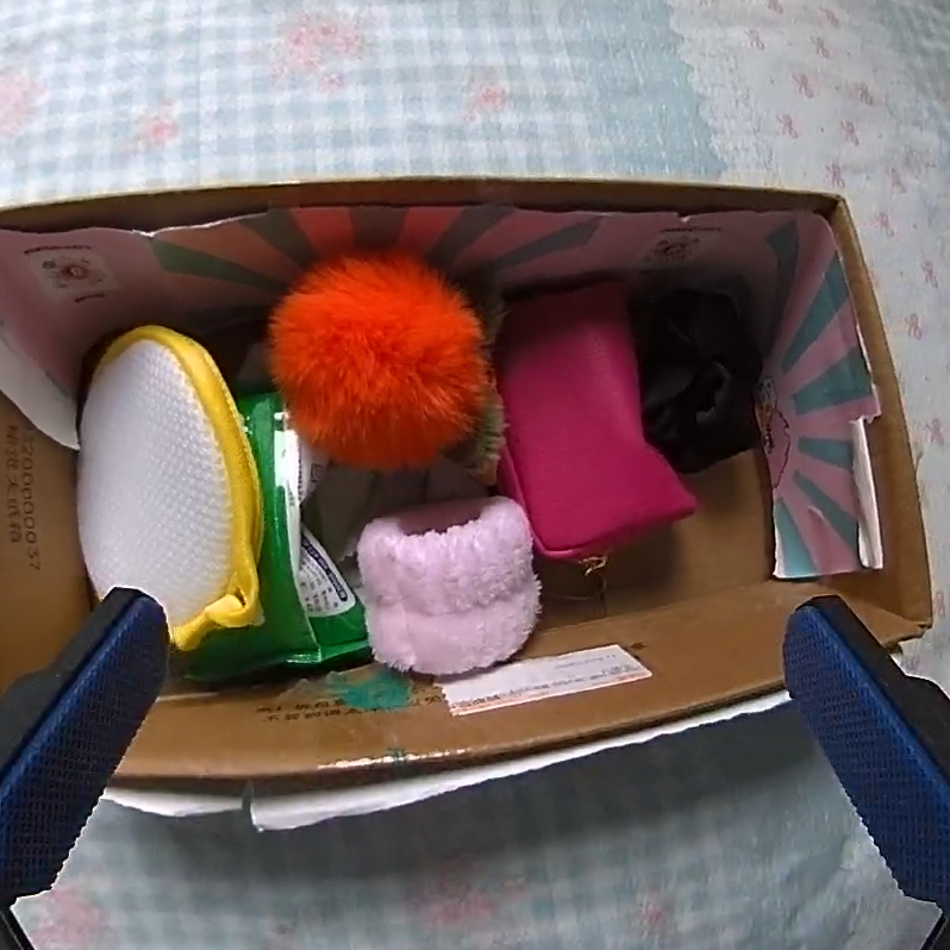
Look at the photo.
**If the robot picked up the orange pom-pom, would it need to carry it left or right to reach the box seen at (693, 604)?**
right

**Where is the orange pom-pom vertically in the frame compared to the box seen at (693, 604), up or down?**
up

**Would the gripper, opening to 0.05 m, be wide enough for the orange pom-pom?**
no

